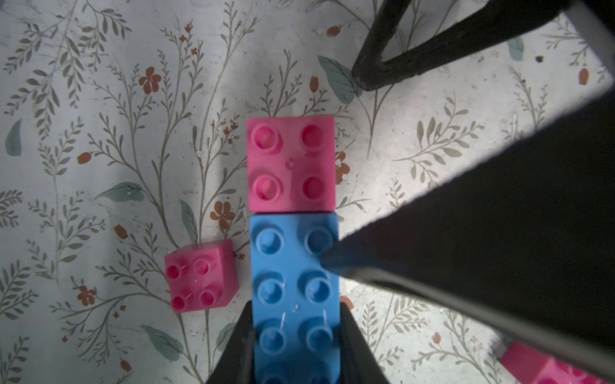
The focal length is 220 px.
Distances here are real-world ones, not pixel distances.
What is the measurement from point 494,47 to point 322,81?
103 millimetres

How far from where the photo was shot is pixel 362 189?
5.25 inches

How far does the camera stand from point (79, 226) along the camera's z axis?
0.141m

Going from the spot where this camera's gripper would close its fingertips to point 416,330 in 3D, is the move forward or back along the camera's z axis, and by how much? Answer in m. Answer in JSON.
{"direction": "forward", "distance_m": 0.040}

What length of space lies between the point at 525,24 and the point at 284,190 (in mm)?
115

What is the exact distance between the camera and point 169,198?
138mm

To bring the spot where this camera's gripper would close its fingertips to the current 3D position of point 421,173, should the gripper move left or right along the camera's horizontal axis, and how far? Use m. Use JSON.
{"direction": "right", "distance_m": 0.069}

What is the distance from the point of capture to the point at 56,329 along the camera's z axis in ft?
0.475

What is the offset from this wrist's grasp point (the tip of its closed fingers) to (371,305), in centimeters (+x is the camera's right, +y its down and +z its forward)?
(4.0, 1.7, 4.1)

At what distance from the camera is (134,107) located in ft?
0.448

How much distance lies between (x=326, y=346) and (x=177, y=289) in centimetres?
9.0

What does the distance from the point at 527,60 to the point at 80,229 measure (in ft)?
0.969

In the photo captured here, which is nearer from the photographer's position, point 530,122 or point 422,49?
point 422,49

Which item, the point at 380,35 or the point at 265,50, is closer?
the point at 380,35

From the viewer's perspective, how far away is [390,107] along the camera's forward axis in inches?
5.14

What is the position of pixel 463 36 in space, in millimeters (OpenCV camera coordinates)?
(69, -65, 95)

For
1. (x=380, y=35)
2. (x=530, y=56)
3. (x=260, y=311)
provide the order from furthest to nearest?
(x=530, y=56), (x=380, y=35), (x=260, y=311)

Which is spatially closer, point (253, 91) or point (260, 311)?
point (260, 311)

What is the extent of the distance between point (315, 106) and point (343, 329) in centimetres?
11.0

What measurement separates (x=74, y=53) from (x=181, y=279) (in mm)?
151

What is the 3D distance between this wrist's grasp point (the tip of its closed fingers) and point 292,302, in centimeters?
2.3

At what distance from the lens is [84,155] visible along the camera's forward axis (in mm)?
139

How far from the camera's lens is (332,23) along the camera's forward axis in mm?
130

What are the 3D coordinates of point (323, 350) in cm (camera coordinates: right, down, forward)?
(0.5, 4.7, 6.7)

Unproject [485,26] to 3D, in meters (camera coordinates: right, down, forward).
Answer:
(0.075, -0.066, 0.091)

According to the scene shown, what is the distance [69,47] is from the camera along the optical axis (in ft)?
0.447

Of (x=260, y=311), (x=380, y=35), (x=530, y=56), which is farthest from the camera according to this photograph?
(x=530, y=56)
